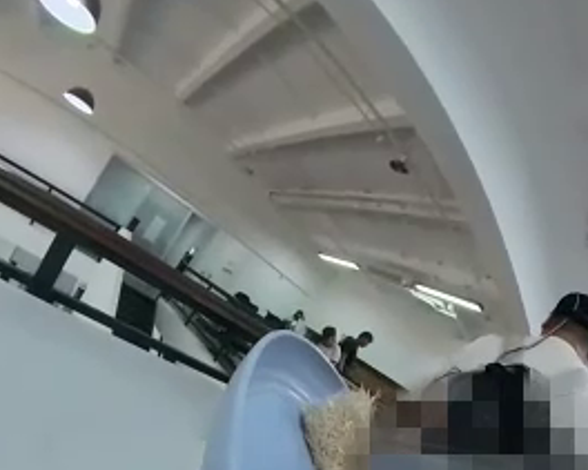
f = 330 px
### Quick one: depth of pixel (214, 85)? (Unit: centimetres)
The camera is 557.1 centimetres from pixel (214, 85).

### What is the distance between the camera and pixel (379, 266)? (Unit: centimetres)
Pixel (379, 266) sits about 685.6 centimetres away.

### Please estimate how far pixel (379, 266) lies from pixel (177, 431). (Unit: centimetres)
Best guess: 660.4 centimetres.

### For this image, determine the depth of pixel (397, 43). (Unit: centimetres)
I'd say 141.5 centimetres.

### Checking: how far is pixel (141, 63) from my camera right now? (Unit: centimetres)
That's 569.5 centimetres.

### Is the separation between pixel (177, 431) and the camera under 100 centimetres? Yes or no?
yes

